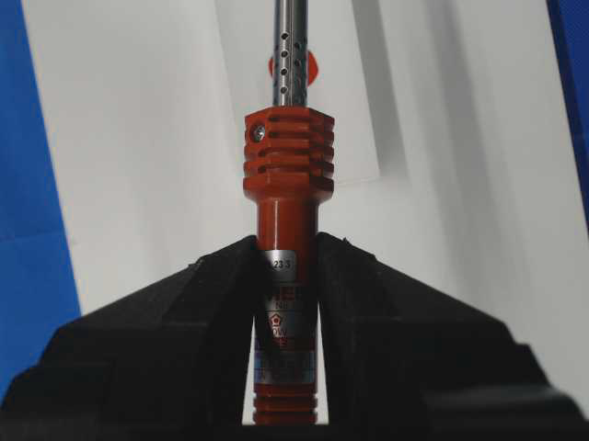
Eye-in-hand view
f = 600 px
**Depth to pixel <516, 294>, please. (in metres)**
0.263 m.

**What's the range from the camera to pixel <474, 144> in metres?**
0.264 m.

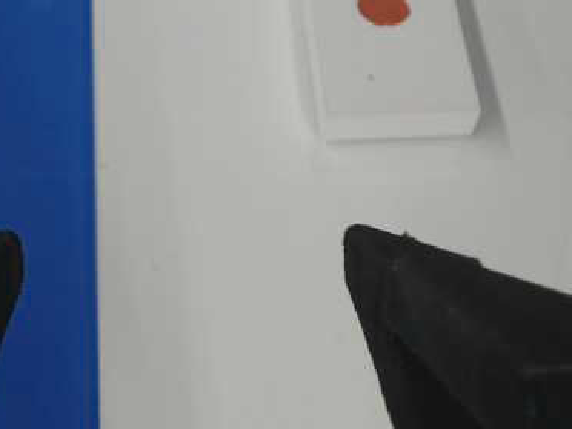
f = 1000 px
**Depth to pixel <538, 79>, please. (in metres)**
0.393 m.

**What's the range from the camera to pixel <102, 220> in metres?**
0.348 m.

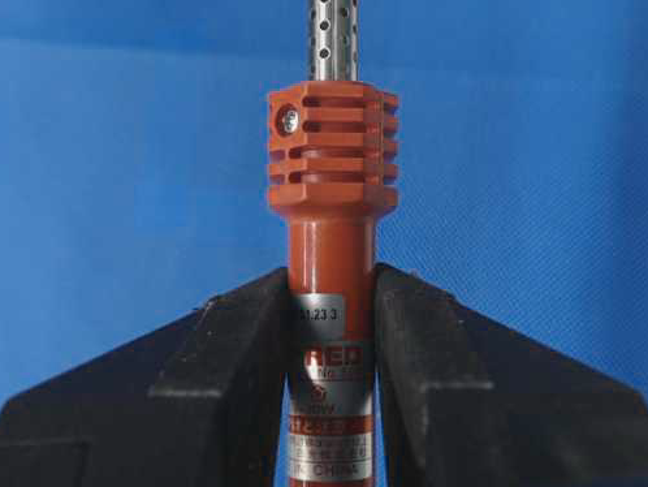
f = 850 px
**Depth to pixel <202, 195>, please. (in metres)**
0.278 m.

**What's the range from the camera to pixel <216, 182> in metres?**
0.277 m.

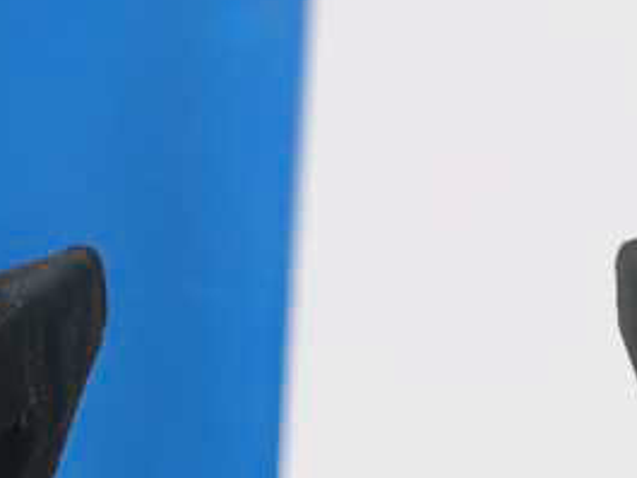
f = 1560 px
**Depth to pixel <222, 241>, please. (in metres)**
0.428 m.

**What's the range from the camera to pixel <6, 433> in metres?**
0.130 m.

